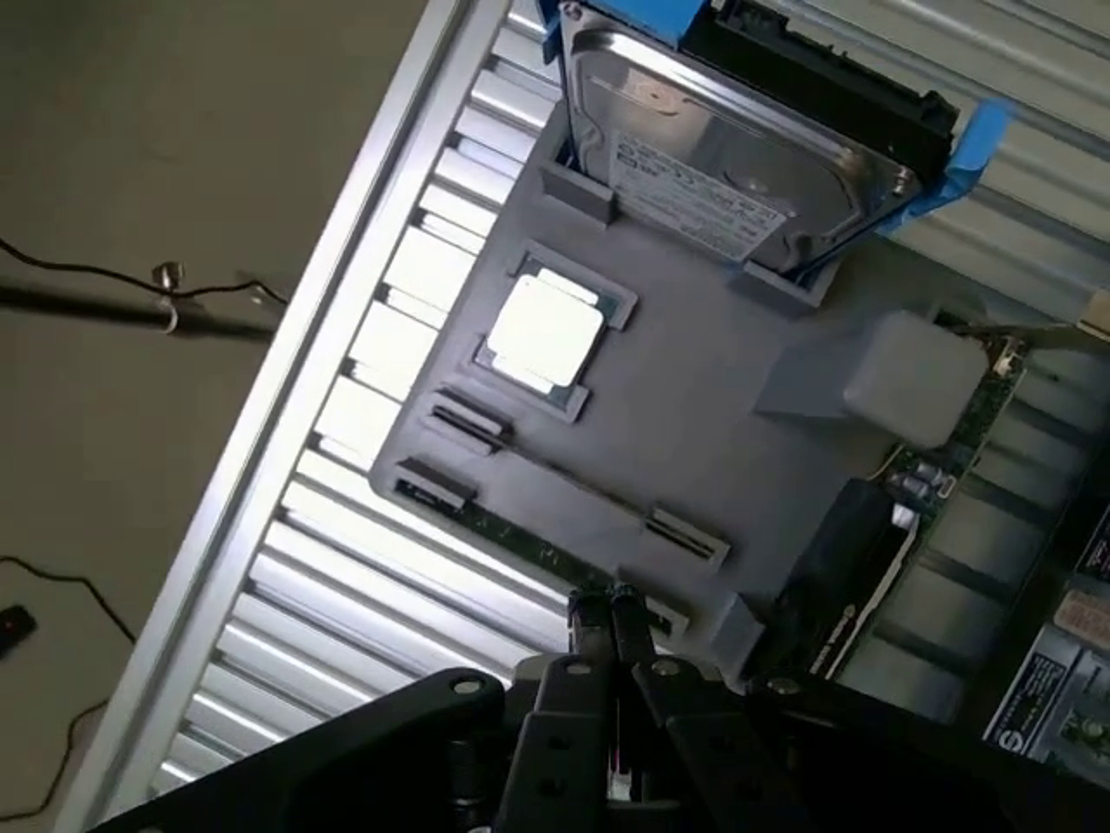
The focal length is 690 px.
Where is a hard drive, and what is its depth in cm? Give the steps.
Pixel: (753, 143)
Opposite edges: (562, 44), (899, 209)
Apparent size = √((899 − 562)² + (209 − 44)²) = 375 px
Physical size ≈ 9.9 cm
Distance from the camera = focal length × physical size ÷ apparent size = 690 × 9.9 ÷ 375 = 18.2 cm
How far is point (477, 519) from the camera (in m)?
0.30
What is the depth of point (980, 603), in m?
0.31
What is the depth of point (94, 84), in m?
1.28
